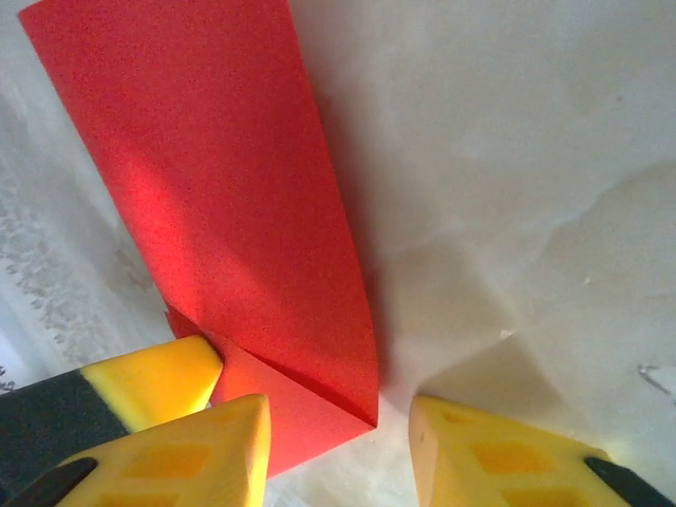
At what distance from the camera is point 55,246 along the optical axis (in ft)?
0.751

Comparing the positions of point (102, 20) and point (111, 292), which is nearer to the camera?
point (102, 20)

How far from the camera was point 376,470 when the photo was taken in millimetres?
116

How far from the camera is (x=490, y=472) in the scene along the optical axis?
0.067 m

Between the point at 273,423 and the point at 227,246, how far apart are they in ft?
0.202

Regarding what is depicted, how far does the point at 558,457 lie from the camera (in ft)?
0.208

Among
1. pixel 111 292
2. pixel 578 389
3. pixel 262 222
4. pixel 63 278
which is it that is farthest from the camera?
pixel 63 278

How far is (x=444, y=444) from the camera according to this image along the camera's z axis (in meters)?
0.069

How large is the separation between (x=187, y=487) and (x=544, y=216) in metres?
0.062

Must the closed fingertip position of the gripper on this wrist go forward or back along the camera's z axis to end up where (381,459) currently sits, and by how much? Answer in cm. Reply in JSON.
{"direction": "forward", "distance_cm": 1.8}

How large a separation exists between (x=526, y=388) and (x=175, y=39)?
9.0 cm

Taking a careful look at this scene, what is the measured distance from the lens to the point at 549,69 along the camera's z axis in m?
0.048

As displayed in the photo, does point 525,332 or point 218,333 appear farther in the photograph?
point 218,333

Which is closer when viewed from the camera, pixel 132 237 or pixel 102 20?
pixel 102 20

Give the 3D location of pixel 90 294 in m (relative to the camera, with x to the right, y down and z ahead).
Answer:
(-0.136, 0.020, 0.226)

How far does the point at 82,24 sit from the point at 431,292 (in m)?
0.101

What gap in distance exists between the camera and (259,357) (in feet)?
0.387

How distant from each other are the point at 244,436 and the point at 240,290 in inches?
1.72

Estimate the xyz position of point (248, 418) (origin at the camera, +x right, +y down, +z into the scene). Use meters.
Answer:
(-0.017, 0.030, 0.077)

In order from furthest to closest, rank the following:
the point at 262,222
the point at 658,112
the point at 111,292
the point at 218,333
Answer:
1. the point at 111,292
2. the point at 218,333
3. the point at 262,222
4. the point at 658,112

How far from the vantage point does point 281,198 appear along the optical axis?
3.19 inches

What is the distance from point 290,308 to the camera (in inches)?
3.81

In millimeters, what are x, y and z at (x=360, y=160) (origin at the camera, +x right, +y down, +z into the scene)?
(4, -17, 71)

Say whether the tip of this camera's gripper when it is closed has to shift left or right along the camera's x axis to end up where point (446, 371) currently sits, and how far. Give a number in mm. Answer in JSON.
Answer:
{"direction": "right", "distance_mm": 20}

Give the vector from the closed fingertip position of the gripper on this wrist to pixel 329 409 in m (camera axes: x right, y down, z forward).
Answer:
(-0.003, 0.003, 0.012)

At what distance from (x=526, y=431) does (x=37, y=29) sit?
0.149m

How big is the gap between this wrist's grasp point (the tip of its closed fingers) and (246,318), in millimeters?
38
